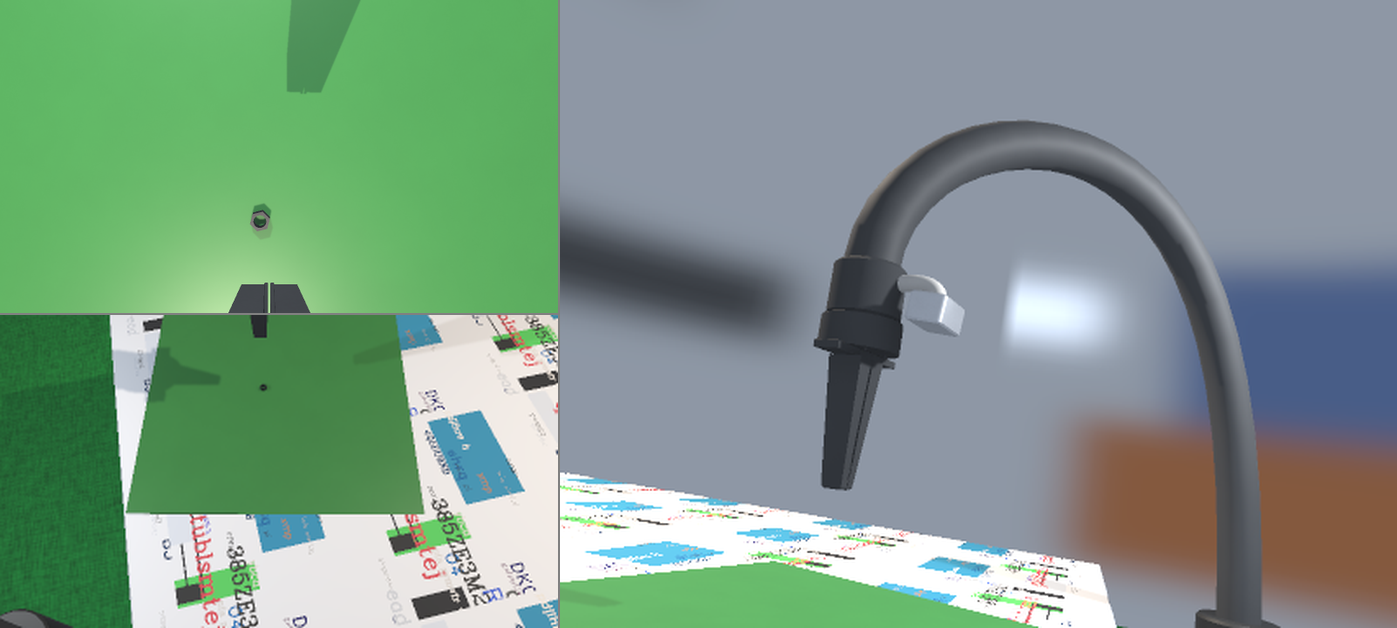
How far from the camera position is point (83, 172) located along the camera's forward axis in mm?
236

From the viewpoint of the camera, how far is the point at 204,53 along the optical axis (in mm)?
230

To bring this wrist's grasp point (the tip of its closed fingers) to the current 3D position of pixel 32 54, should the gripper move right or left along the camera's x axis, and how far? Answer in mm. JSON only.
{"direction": "left", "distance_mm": 127}

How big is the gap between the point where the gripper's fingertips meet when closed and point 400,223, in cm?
12.6

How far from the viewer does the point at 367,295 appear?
0.793ft

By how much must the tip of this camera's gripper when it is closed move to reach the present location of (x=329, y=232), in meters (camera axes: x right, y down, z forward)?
(0.031, -0.005, 0.106)

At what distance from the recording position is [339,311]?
0.795 feet

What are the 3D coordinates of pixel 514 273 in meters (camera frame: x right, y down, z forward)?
(0.129, 0.064, 0.240)

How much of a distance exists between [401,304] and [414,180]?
7.0 centimetres

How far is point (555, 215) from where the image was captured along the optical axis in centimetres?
23.7

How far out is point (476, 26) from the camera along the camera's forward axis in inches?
8.98

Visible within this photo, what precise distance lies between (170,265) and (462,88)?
0.184 metres

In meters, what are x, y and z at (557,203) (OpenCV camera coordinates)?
(0.151, 0.026, 0.236)

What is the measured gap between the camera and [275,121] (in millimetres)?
233

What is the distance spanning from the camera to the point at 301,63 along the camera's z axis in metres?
0.230

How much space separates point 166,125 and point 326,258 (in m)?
0.112

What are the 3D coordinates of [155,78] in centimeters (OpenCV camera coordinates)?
(-6.5, -4.1, 23.1)

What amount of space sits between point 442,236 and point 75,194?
201 mm

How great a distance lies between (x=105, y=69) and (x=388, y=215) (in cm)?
17.0

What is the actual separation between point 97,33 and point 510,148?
22.7 centimetres

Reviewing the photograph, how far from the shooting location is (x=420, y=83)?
0.758 feet
